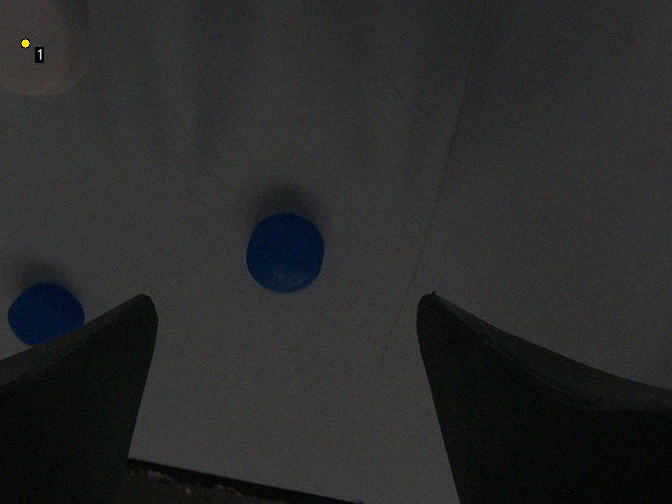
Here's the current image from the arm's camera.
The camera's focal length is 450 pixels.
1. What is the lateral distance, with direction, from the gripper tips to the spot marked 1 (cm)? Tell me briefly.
That's 8.7 centimeters left.
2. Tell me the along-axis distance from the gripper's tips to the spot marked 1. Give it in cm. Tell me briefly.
The spot marked 1: 6.9 centimeters.
